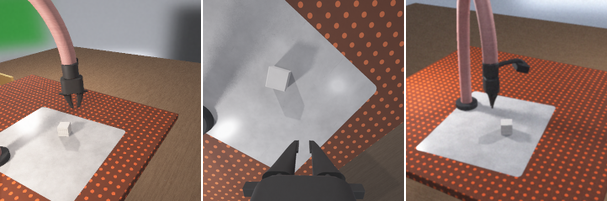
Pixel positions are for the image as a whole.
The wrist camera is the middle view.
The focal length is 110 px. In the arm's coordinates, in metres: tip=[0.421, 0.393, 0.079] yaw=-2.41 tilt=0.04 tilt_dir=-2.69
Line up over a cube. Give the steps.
Cube: at (278, 78)
Where the gripper would land: (302, 103)
Offset right in the image ≈ -0.048 m
Offset up in the image ≈ 0.066 m
Image right, in the arm's axes = (cos(yaw), sin(yaw)) = (cos(-2.41), sin(-2.41)) = (-0.744, -0.668)
Image up, in the arm's axes = (-sin(yaw), cos(yaw)) = (0.668, -0.744)
Move = offset right · image right + offset up · image up = -0.048 · (-0.744, -0.668) + 0.066 · (0.668, -0.744) = (0.080, -0.017) m
New position = tip + move = (0.421, 0.393) + (0.080, -0.017) = (0.501, 0.376) m
Length of the move = √(0.080² + (-0.017)²) = 0.082 m
Lined up already (within 0.02 m)? 0.082 ≥ 0.02, so no
